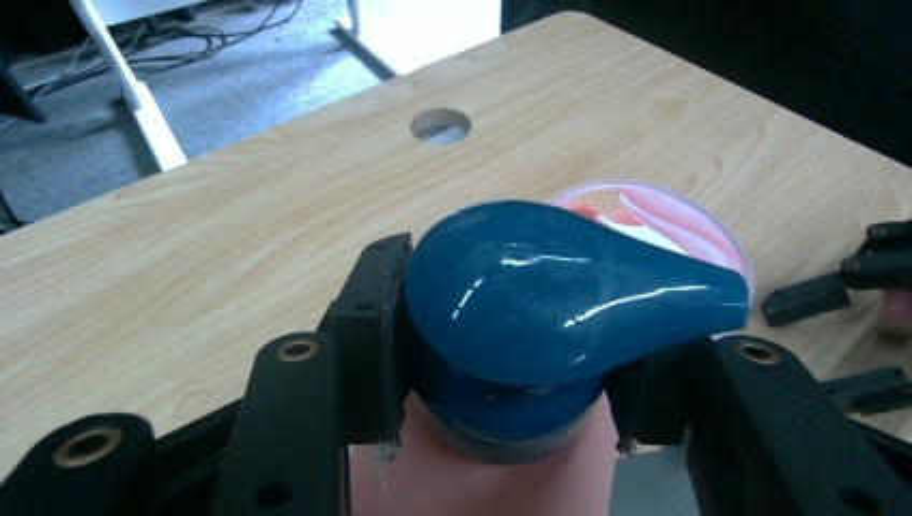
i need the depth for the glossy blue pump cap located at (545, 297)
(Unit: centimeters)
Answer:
7.2
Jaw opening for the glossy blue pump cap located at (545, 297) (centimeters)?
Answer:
2.8
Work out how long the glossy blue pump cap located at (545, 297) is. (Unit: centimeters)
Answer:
5.5
